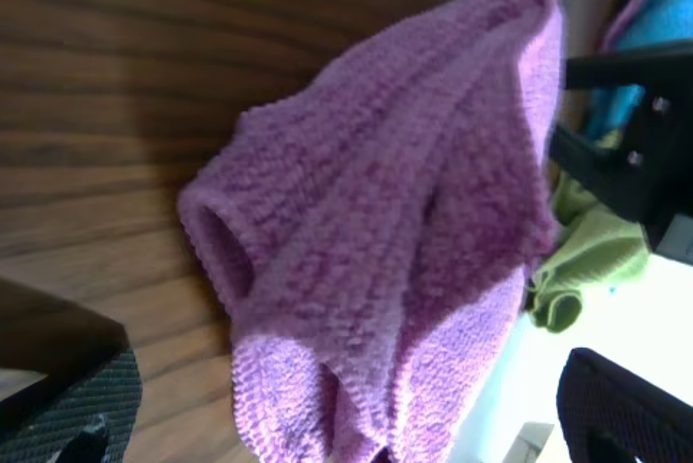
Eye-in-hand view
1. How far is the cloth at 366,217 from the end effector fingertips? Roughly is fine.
4 centimetres
